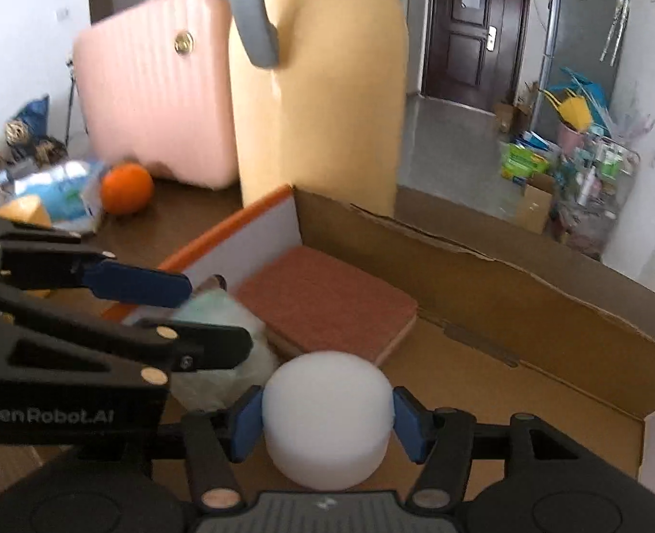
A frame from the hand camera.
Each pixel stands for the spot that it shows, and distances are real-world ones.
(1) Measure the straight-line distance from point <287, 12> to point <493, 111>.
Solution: 440.2 cm
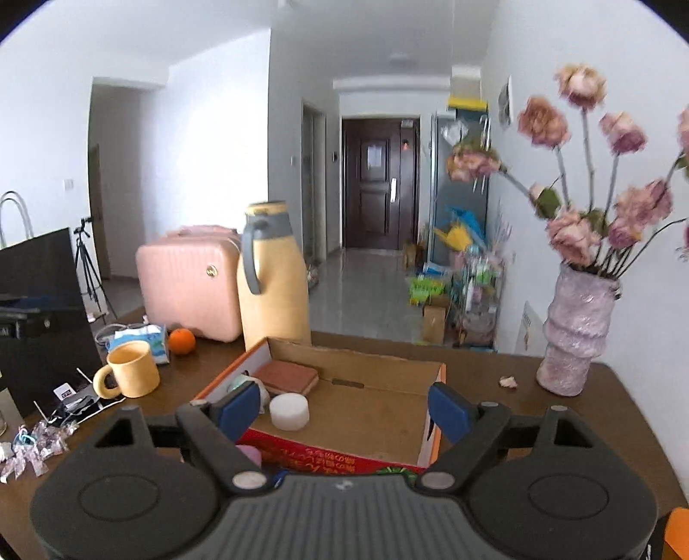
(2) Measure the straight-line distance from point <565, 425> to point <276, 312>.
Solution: 53.9 cm
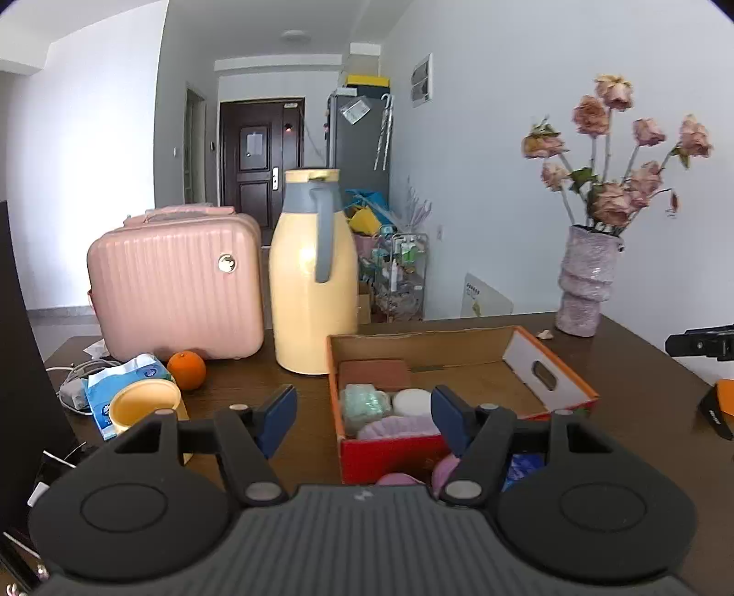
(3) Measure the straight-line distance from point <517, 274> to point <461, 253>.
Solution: 49.7 cm
